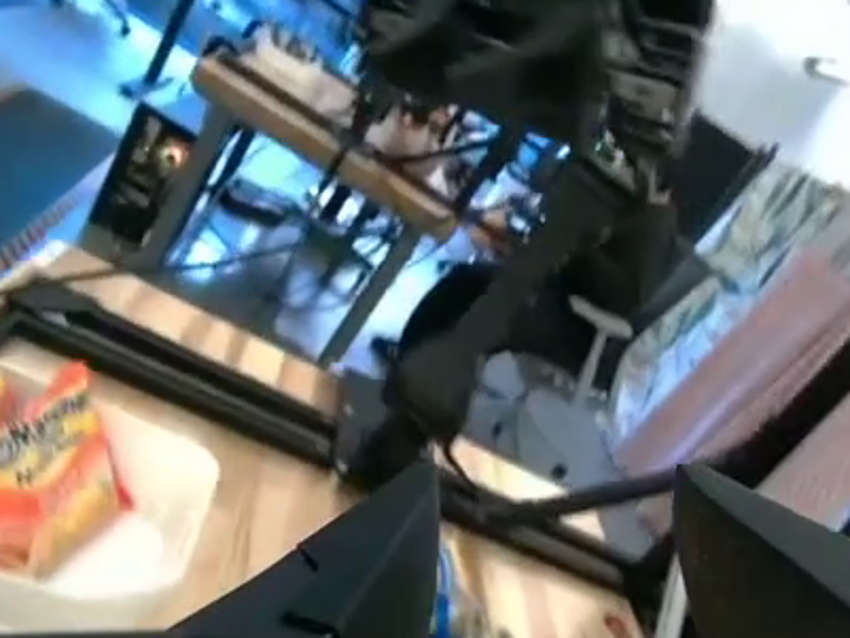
In your own frame, how far and which ways do you need to move to touch the packet @ 24,497, in millimeters? Number only. Positive means right and down and forward. [-279, 141, 243]
